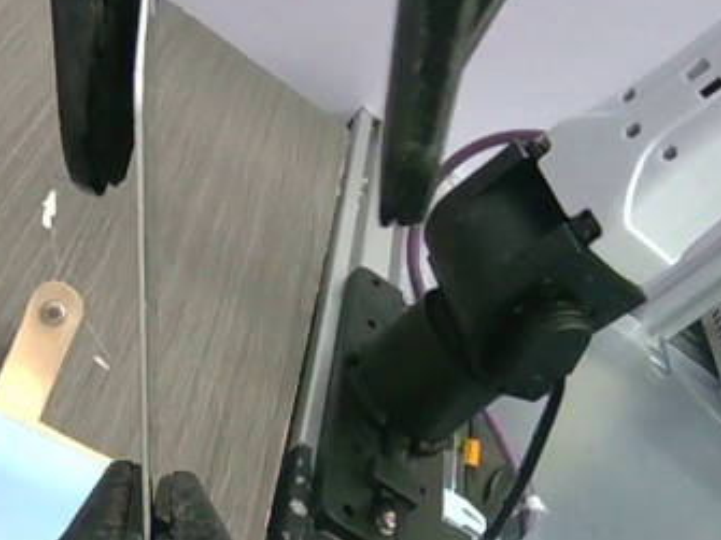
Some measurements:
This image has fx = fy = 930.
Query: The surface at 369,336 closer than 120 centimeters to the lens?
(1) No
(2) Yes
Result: (2)
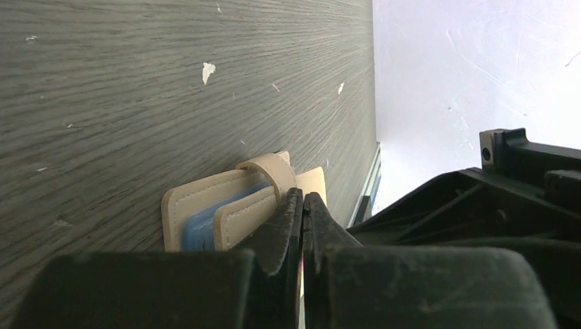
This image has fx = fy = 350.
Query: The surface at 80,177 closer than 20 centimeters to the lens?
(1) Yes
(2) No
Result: (1)
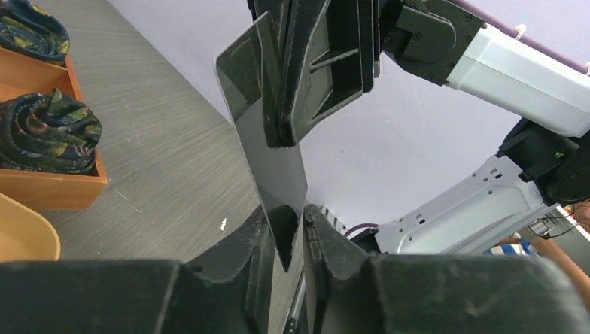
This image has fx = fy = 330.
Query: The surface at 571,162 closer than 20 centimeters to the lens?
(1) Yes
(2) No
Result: (2)
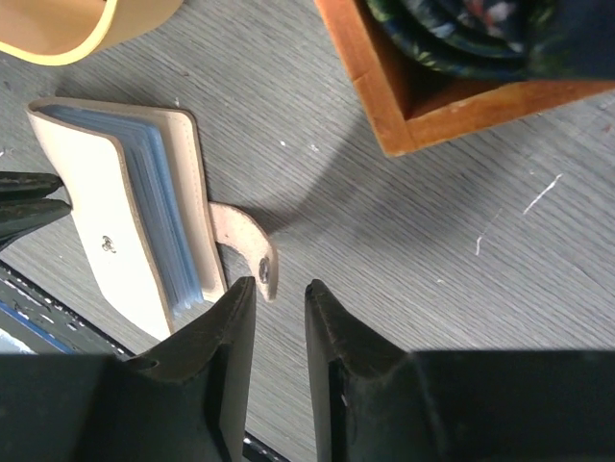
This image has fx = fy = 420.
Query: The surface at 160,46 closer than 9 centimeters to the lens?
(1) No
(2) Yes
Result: (1)
